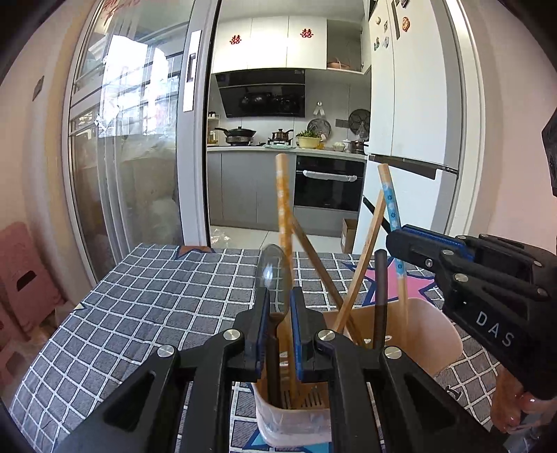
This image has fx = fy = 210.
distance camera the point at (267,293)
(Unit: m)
0.114 meters.
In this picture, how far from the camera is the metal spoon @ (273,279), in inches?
5.2 inches.
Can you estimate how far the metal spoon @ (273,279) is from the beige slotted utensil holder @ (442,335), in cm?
15.3 centimeters.
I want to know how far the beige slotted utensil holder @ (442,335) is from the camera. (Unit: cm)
13.1 centimeters.
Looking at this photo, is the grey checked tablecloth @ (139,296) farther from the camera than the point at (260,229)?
No.
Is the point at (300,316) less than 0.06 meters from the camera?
No.
